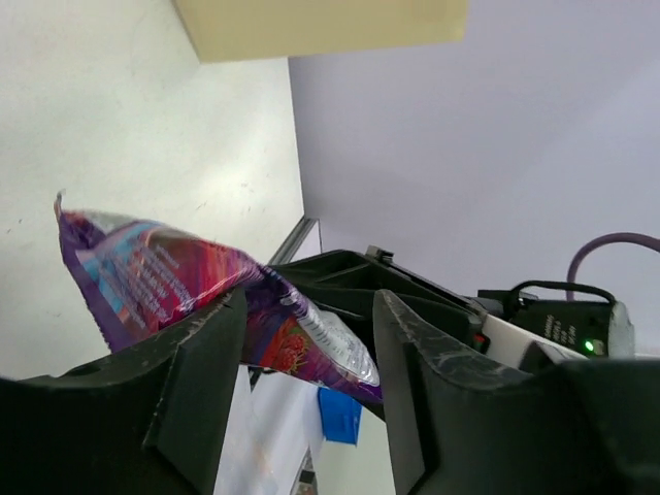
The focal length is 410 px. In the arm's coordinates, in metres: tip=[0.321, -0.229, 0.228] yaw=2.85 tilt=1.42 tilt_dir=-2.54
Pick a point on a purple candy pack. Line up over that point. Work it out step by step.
Purple candy pack: at (142, 273)
Where the gripper would land: (259, 295)
Offset right in the picture: about -0.031 m
Offset up in the picture: about 0.009 m
Picture right, in the arm's axes = (cos(yaw), sin(yaw)) = (cos(2.85), sin(2.85)) = (-0.958, 0.287)
Picture up, in the arm's axes = (-sin(yaw), cos(yaw)) = (-0.287, -0.958)
Move = offset right * picture right + offset up * picture up = -0.031 * (-0.958, 0.287) + 0.009 * (-0.287, -0.958) = (0.027, -0.018) m
New position = tip + move = (0.321, -0.229) + (0.027, -0.018) = (0.348, -0.247) m
Length of the move = sqrt(0.027^2 + (-0.018)^2) = 0.032 m
Lined up before moving (within 0.02 m)? 0.032 >= 0.02, so no
